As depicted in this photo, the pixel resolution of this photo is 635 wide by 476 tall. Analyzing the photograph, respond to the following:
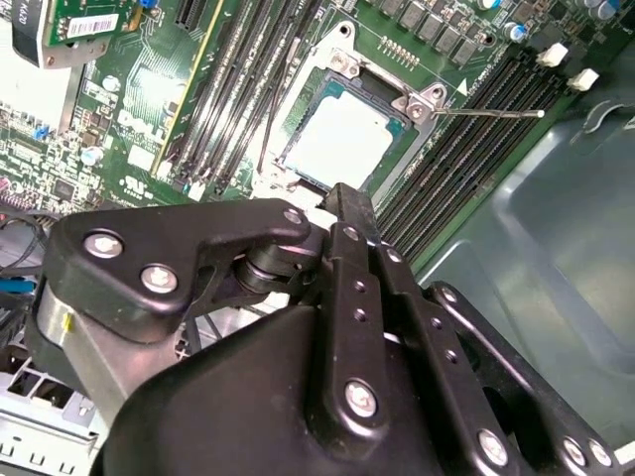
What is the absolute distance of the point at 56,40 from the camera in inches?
5.34

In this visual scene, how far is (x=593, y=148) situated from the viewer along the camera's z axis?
0.185m

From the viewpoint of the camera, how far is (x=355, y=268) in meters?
0.105

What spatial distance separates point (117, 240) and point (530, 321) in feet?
0.539

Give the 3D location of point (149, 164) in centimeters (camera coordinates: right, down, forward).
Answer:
(-9.9, -4.2, 23.2)

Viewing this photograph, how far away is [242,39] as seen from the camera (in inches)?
7.56

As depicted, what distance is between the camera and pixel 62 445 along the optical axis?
0.245 m

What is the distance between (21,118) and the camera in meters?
0.220

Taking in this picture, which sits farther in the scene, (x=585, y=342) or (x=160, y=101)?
(x=160, y=101)

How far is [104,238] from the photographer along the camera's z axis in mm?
74

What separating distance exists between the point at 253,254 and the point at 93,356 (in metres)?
0.051

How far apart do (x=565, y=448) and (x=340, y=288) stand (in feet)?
0.190

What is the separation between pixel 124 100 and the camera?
0.697ft

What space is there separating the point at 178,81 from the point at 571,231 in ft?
0.673

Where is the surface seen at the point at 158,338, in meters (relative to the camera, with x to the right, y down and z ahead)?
(-0.029, 0.019, 0.072)

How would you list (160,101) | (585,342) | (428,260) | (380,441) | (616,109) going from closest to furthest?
(380,441) → (585,342) → (616,109) → (160,101) → (428,260)

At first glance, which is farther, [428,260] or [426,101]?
[428,260]

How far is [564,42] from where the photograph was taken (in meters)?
0.188

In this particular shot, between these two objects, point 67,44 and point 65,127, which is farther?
point 65,127

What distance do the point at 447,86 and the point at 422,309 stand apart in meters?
0.145

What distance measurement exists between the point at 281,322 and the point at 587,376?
120 millimetres

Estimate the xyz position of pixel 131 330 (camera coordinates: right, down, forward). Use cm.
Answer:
(-3.3, 1.7, 6.9)

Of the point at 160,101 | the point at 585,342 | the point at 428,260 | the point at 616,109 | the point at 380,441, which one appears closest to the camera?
the point at 380,441
